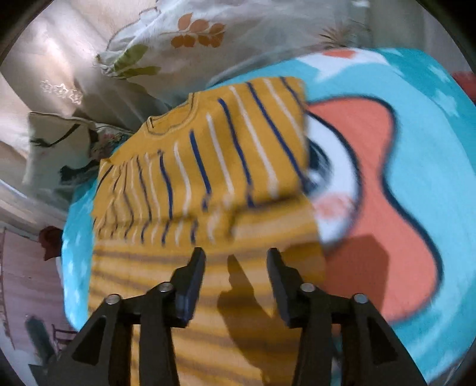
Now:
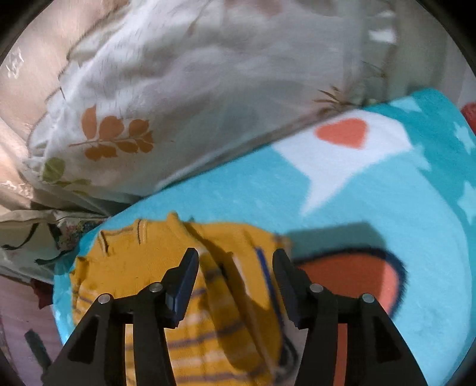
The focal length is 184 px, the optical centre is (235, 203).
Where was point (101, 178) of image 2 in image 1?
[170, 66]
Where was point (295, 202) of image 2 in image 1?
[311, 77]
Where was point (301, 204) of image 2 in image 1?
[315, 77]
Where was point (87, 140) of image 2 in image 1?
[178, 31]
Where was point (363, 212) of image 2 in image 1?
[355, 80]
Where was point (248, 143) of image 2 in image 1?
[280, 54]
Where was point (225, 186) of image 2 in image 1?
[264, 75]
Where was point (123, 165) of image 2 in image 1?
[194, 55]
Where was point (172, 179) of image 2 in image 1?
[224, 74]
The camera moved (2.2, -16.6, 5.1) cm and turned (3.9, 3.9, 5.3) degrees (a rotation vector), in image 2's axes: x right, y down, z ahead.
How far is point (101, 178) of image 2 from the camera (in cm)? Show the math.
Match in image 1: (170, 66)
Lens distortion: too large to triangulate
Depth ≈ 17.7 cm
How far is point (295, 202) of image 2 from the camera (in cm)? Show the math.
Match in image 1: (311, 77)
Lens distortion: too large to triangulate
Depth ≈ 15.6 cm
